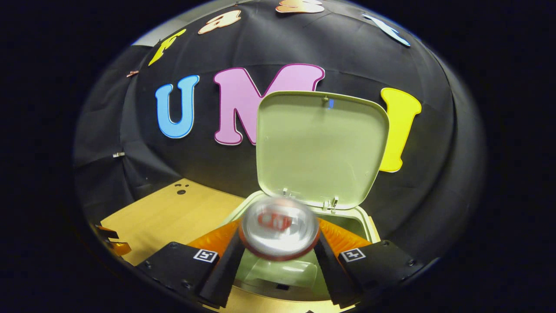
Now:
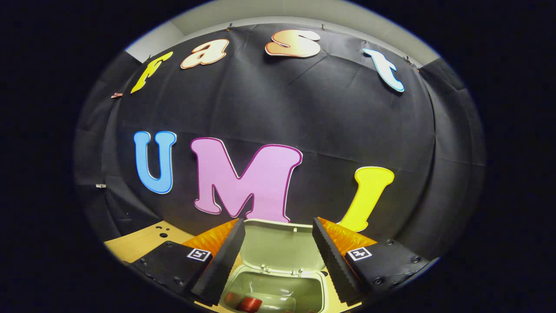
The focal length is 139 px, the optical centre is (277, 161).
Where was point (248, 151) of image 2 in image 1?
[270, 73]
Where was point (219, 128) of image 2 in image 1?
[242, 60]
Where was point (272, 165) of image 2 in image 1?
[294, 80]
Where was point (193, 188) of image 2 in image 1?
[215, 119]
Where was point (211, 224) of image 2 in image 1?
[231, 164]
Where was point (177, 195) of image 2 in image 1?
[197, 138]
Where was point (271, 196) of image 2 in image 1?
hidden
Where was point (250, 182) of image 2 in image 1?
hidden
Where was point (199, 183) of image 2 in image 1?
[221, 112]
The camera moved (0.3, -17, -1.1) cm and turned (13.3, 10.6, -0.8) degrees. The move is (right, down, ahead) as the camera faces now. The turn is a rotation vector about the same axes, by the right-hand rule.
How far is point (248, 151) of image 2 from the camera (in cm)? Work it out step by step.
Same point in image 1: (270, 73)
Lens distortion: too large to triangulate
Depth by eye: about 37.3 cm
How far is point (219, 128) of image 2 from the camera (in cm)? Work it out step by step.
Same point in image 1: (242, 60)
Lens distortion: too large to triangulate
Depth by eye: about 37.0 cm
